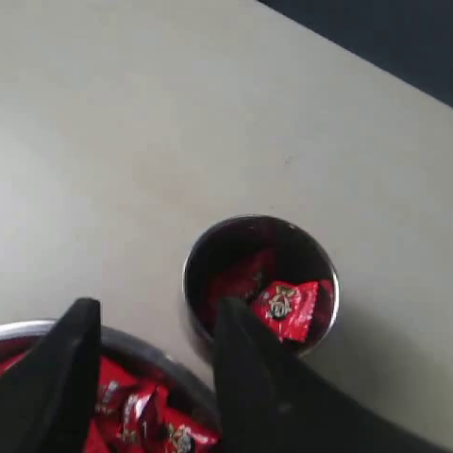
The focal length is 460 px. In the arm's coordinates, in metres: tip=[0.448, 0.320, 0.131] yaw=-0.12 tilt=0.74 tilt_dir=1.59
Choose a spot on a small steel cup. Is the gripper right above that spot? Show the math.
Small steel cup: at (234, 238)
Where the gripper would land: (189, 364)
Error right in the picture: about 0.025 m
Error up in the picture: about 0.053 m
Picture right, in the arm's axes = (cos(yaw), sin(yaw)) = (cos(-0.12), sin(-0.12)) = (0.993, -0.120)
Picture up, in the arm's axes = (-sin(yaw), cos(yaw)) = (0.120, 0.993)
Move = error right * picture right + error up * picture up = 0.025 * (0.993, -0.120) + 0.053 * (0.120, 0.993) = (0.031, 0.050) m
Target = tip + move = (0.448, 0.320) + (0.031, 0.050) = (0.479, 0.370) m
Length of the move = sqrt(0.031^2 + 0.050^2) = 0.059 m
Lined up (within 0.02 m)? 0.059 >= 0.02, so no
